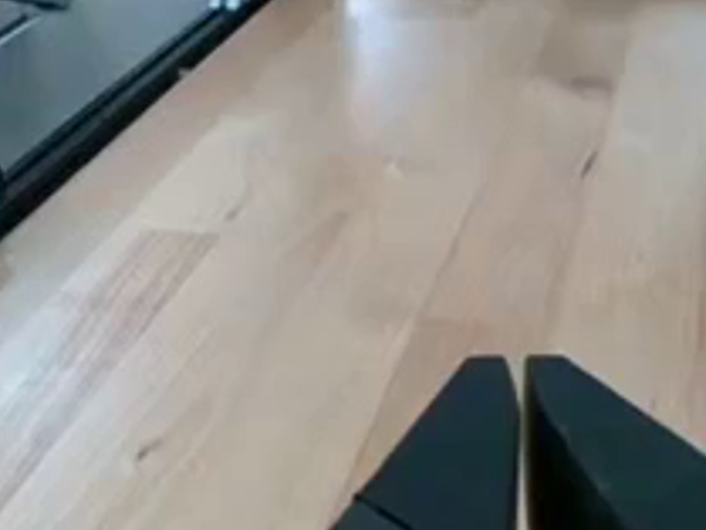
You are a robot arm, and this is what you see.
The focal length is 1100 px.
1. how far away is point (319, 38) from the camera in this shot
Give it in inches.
24.8 in
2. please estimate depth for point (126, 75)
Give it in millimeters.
613 mm
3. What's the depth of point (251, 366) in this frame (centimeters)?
37.2 cm
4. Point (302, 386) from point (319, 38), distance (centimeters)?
31.8 cm
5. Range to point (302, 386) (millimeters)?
360 mm
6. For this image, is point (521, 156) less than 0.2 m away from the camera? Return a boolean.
false
